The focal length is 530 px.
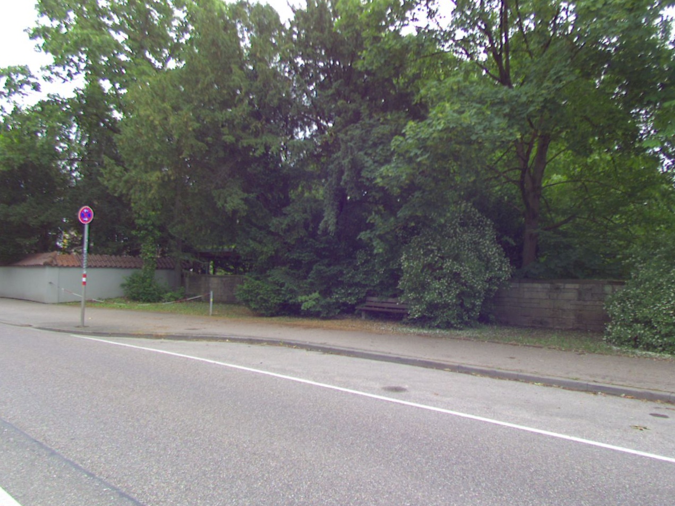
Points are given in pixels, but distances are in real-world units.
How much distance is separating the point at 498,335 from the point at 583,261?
3.85 metres

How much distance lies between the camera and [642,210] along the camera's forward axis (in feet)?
51.6

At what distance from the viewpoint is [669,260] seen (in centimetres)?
1031

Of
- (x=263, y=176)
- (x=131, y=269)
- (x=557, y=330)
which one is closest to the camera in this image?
(x=557, y=330)

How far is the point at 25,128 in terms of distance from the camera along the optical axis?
779 inches

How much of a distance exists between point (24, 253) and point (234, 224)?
10507 millimetres

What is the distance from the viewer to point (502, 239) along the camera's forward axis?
16.2 metres

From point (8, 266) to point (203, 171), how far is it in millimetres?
13467

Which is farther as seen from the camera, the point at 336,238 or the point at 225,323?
the point at 336,238

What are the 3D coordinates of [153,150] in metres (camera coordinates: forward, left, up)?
(14.16, 4.89, 2.65)

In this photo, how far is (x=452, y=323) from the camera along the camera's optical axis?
13.7 metres

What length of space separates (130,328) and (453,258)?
8108 mm

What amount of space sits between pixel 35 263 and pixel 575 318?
65.8 ft

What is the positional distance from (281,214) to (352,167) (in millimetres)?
5252

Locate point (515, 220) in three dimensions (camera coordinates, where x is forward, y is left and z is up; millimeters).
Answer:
(15485, -5254, 951)

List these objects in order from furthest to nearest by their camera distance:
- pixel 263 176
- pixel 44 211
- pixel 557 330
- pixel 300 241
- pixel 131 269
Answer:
pixel 131 269 → pixel 44 211 → pixel 300 241 → pixel 263 176 → pixel 557 330

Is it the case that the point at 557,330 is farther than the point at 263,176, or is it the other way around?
the point at 263,176

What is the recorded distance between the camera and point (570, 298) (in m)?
13.6

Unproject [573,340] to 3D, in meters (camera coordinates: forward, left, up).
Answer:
(10.96, -4.93, -1.77)

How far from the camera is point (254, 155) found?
1673cm

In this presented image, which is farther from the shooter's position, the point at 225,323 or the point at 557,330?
the point at 225,323

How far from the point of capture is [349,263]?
1639 centimetres

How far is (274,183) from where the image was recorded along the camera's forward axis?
1764 centimetres
